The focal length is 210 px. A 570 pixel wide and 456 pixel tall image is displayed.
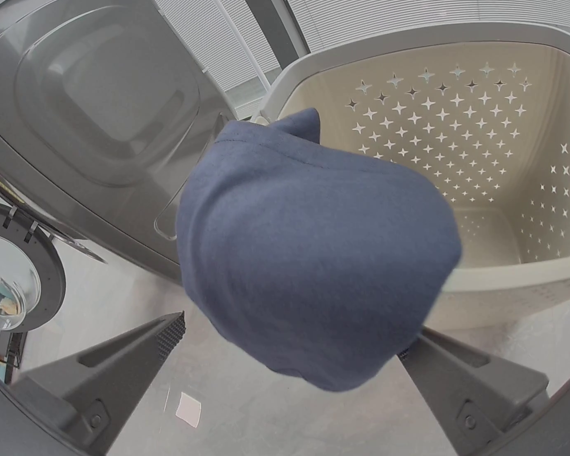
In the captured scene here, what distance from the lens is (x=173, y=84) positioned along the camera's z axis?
29.2 cm

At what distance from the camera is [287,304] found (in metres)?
0.07

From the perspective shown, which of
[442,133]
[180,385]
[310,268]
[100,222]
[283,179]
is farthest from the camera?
[180,385]

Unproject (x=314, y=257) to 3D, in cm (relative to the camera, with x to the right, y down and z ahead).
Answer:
(0.9, 0.9, 6.8)

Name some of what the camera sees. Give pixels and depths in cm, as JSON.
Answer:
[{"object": "cloth", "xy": [311, 247], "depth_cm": 7.0}]

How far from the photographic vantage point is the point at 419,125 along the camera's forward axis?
0.25 metres

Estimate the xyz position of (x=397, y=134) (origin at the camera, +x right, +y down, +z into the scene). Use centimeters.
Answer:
(16.4, -13.3, 27.2)

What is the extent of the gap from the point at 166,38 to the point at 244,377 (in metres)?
0.68

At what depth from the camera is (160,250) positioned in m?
0.29

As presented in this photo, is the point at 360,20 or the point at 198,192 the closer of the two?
the point at 198,192

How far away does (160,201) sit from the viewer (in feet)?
0.95

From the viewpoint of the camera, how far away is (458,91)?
0.620 feet

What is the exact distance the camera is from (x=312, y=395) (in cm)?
33.4

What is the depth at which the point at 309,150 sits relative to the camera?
0.11 metres

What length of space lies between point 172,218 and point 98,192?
12.0 centimetres

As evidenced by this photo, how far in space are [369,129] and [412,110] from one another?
6.7cm

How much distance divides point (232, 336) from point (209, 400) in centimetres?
46.3

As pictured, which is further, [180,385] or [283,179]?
[180,385]
